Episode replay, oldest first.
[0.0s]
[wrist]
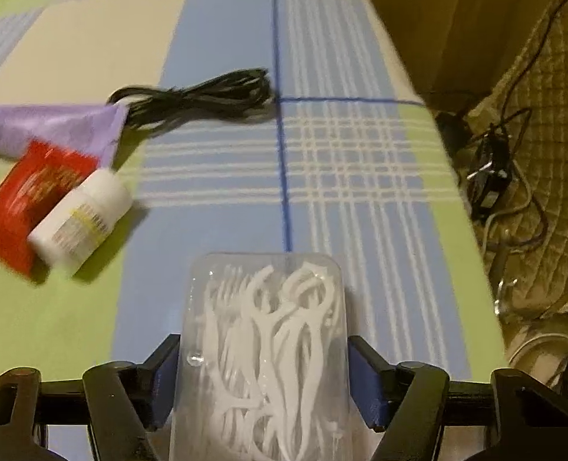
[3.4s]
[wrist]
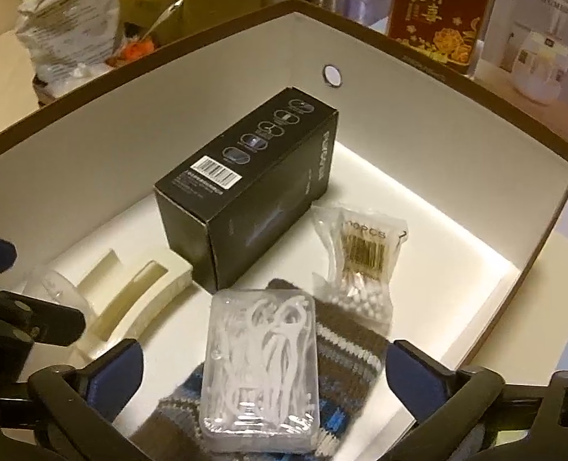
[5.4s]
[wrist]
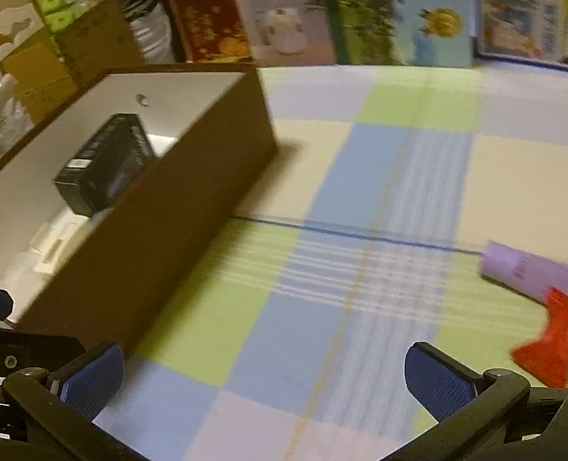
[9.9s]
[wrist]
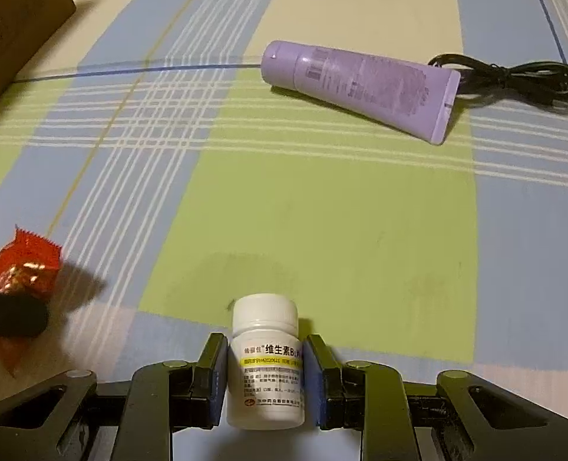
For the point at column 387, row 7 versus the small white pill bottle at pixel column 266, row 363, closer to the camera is the small white pill bottle at pixel column 266, row 363.
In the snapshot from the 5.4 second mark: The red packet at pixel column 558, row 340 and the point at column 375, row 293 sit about 6.0 inches from each other.
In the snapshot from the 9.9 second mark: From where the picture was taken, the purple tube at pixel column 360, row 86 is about 8.9 inches away.
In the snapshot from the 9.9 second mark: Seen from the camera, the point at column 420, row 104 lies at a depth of 8.7 inches.
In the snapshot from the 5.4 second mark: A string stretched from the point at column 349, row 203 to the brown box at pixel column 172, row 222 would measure 6.8 inches.
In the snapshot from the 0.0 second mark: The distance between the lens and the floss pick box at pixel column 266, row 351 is 5.2 inches.
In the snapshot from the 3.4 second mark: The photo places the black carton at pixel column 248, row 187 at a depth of 9.3 inches.
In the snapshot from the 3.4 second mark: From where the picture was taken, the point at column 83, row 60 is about 34.2 inches away.
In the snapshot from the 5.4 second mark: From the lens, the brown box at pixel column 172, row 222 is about 14.5 inches away.
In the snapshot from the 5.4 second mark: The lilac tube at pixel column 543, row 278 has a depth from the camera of 11.8 inches.
